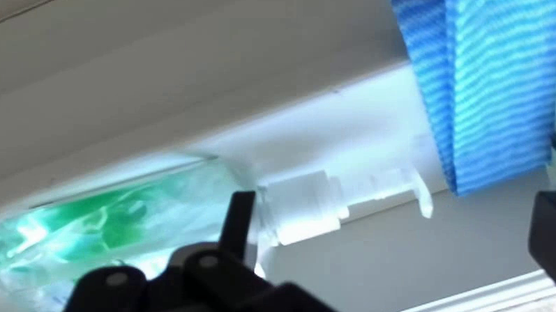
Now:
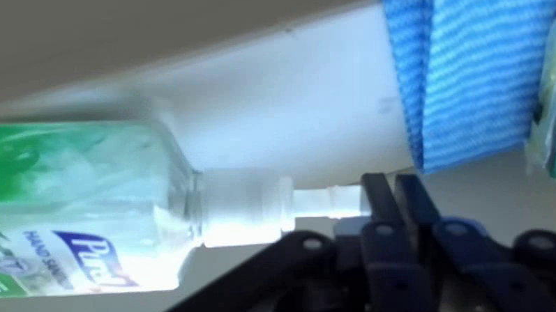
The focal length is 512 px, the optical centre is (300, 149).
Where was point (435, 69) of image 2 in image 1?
[461, 113]
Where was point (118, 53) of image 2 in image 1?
[195, 118]
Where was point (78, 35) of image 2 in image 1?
[159, 102]
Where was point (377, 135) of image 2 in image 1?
[414, 165]
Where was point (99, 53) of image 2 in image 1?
[179, 118]
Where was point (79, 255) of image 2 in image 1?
hidden
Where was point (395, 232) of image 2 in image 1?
on the gripper
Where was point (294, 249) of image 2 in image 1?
on the gripper
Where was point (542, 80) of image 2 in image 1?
out of view
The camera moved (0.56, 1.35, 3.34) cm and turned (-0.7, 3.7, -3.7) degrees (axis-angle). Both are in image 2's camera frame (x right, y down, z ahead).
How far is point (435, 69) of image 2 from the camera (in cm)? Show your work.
Match in image 1: (461, 113)
Lens distortion: small
With the camera's turn undone = (461, 113) rotated by (0.7, -3.7, 3.7) degrees = (428, 117)
Disparity in y = 117 - 69 = 48 px
Pixels from centre = 117 - 149 = -32 px
Depth = (focal length * move down - pixels from centre * move ahead) / disparity = (512 * 1.35 - (-32) * 3.34) / 48 = (691.2 - (-106.88)) / 48 = 798.08 / 48 = 16.6 cm
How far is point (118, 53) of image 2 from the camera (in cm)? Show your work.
Match in image 1: (195, 118)
Lens distortion: small
With the camera's turn undone = (195, 118) rotated by (0.7, -3.7, 3.7) degrees = (162, 103)
Disparity in y = 103 - 53 = 50 px
Pixels from centre = 103 - 149 = -46 px
Depth = (focal length * move down - pixels from centre * move ahead) / disparity = (512 * 1.35 - (-46) * 3.34) / 50 = (691.2 - (-153.64)) / 50 = 844.84 / 50 = 16.9 cm
